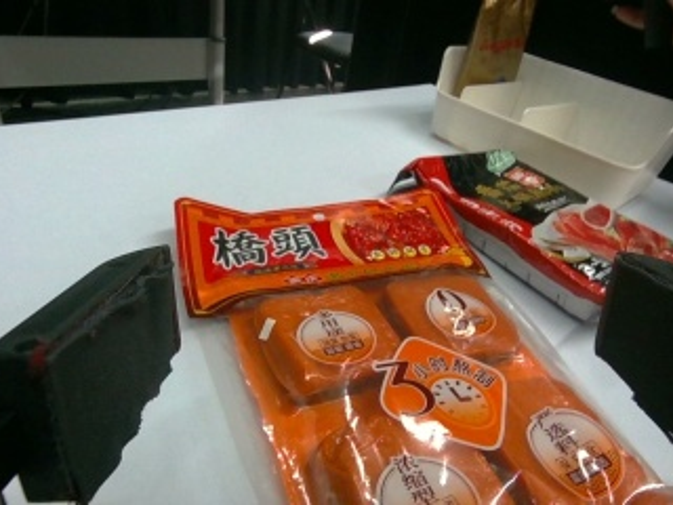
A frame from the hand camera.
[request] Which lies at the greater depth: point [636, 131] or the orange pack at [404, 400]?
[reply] point [636, 131]
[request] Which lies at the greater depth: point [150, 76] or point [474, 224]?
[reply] point [150, 76]
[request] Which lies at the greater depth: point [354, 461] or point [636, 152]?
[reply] point [636, 152]
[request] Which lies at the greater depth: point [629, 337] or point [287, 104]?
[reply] point [287, 104]
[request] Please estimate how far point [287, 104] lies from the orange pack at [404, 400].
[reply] 428 millimetres
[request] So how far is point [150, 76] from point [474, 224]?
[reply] 1699 millimetres
